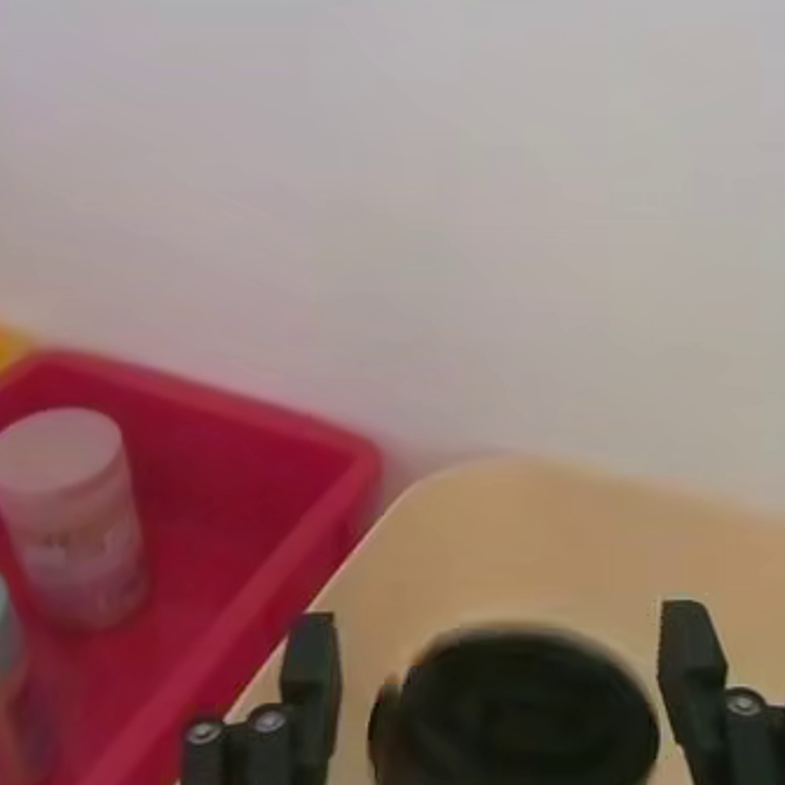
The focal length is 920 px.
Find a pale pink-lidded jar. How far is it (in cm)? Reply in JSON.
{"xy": [55, 469], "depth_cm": 33.4}
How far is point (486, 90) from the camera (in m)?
0.29
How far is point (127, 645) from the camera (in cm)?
36.8
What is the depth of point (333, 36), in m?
0.30
